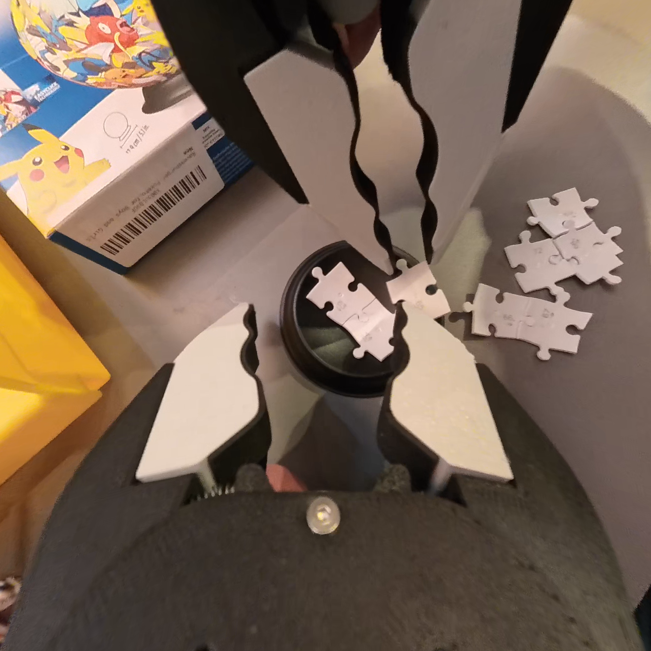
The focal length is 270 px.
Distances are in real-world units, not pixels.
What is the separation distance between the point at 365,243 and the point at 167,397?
0.306ft

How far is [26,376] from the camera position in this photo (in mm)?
97

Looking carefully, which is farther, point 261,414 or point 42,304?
point 42,304

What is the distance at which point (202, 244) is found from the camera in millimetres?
168

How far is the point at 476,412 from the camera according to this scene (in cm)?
7.2

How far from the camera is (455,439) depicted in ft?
0.215

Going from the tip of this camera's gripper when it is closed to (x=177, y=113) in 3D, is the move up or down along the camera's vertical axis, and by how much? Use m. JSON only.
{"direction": "up", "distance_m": 0.090}

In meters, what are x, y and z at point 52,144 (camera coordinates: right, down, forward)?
(-0.125, -0.083, 0.125)

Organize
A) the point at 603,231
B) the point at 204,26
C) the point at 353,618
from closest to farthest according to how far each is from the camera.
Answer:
the point at 353,618, the point at 204,26, the point at 603,231

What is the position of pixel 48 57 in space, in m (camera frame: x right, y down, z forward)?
(-0.135, -0.131, 0.133)

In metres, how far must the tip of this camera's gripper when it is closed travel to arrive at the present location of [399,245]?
0.062

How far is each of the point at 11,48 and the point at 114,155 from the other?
8.2 cm

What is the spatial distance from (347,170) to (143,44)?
0.138 m

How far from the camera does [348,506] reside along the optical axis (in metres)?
0.050

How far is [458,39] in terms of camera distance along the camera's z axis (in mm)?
66

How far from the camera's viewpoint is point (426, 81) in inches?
2.85

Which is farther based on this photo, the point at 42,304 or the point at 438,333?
the point at 42,304

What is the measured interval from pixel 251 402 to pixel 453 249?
0.146 metres

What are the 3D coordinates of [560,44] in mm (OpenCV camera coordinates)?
(165, -197, 192)

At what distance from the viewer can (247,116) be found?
79mm

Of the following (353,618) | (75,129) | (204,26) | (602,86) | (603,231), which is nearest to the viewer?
(353,618)

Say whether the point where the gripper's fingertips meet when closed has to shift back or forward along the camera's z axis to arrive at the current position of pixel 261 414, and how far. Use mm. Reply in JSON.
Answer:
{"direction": "back", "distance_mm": 71}

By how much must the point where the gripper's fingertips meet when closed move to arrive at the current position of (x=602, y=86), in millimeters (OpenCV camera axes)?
(185, -150, 40)

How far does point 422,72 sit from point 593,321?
15.9 cm

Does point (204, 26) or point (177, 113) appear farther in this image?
point (177, 113)

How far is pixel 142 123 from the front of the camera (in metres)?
0.128

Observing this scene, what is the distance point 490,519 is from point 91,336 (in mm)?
199
